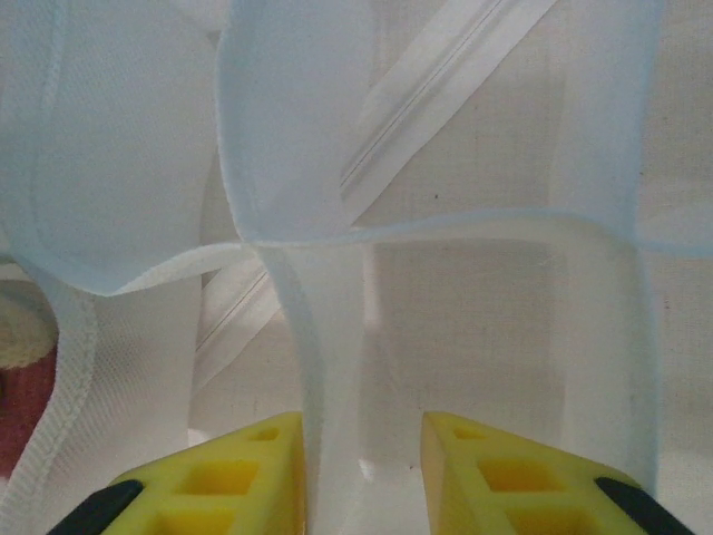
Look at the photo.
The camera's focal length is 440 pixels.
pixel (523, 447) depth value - 2.8 in.
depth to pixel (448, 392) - 5.8 in.
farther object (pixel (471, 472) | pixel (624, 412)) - Pixel (624, 412).
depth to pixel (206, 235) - 6.5 in.
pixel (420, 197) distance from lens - 6.0 in.
